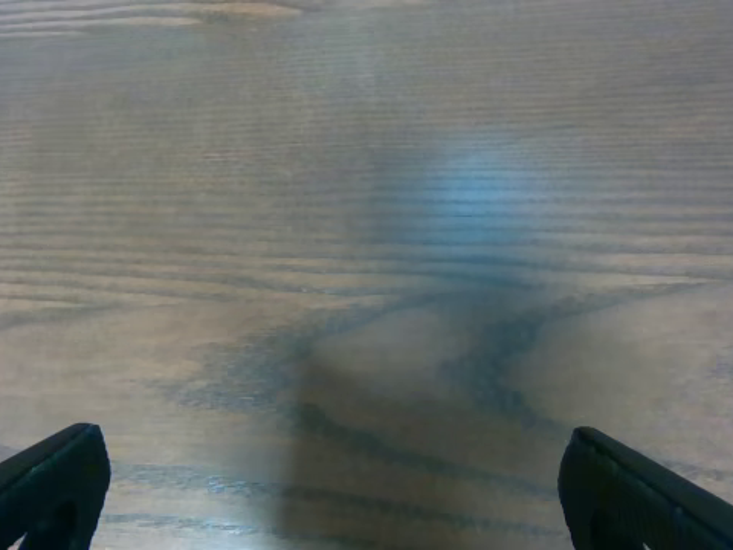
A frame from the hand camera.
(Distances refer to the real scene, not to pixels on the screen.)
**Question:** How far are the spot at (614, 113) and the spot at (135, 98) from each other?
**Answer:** roughly 24.8cm

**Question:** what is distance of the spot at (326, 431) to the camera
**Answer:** Its depth is about 19.0cm.

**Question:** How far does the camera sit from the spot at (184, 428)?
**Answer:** It's 19.2cm away.

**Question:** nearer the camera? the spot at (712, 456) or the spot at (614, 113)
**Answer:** The nearer one is the spot at (712, 456).

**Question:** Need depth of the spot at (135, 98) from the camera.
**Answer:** 26.5cm.

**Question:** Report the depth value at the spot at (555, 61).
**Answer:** 26.0cm from the camera.

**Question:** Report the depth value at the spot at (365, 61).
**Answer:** I'd estimate 26.7cm.

